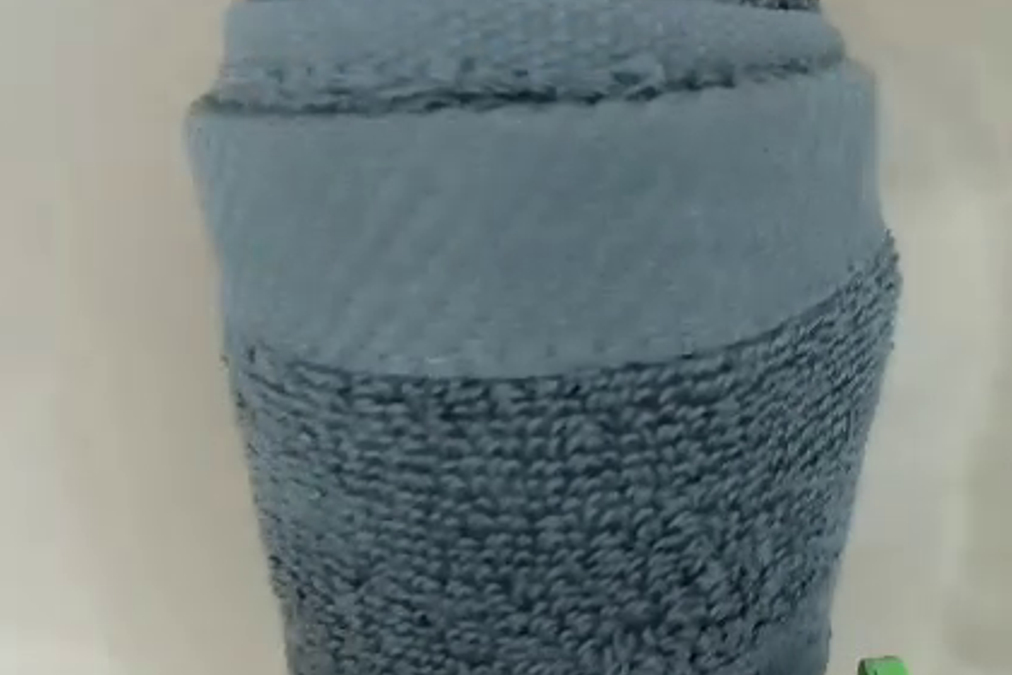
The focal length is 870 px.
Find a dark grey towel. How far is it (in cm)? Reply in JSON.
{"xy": [550, 459], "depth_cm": 7.4}
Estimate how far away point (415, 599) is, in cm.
8.1
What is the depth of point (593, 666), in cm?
8.3
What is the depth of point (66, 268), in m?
0.124
